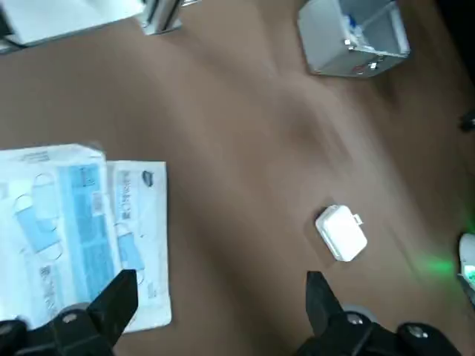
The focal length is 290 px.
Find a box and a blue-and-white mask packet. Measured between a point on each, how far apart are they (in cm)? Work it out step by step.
Box: pixel (342, 233), depth ≈ 59.8 cm
Blue-and-white mask packet: pixel (82, 222), depth ≈ 37.9 cm
Offset in the image plane ≈ 42.6 cm
Depth offset = 59.8 − 37.9 = 21.9 cm
Total distance = √(offset in the image plane² + depth offset²) = √(42.6² + 21.9²) = 47.9 cm
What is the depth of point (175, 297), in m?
0.444
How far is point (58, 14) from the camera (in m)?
0.438
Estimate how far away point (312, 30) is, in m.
0.669
